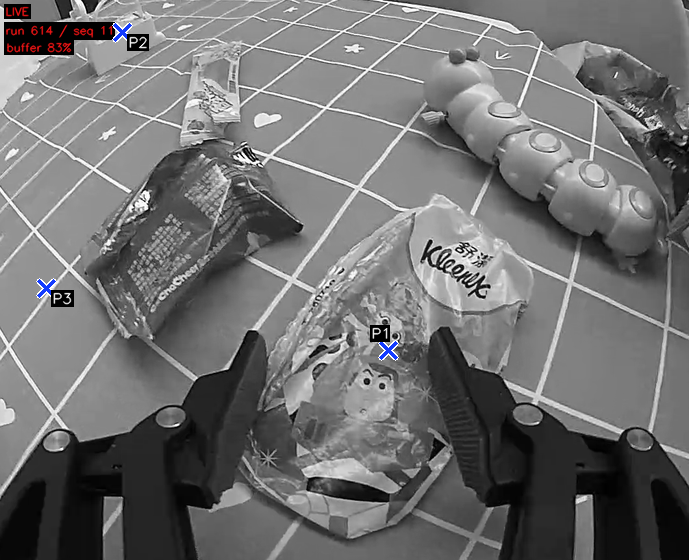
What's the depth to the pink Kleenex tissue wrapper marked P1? 11.8 centimeters
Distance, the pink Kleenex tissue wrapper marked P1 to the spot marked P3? 15.5 centimeters
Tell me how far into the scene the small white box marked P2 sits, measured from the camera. 25.3 centimeters
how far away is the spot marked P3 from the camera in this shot 14.8 centimeters
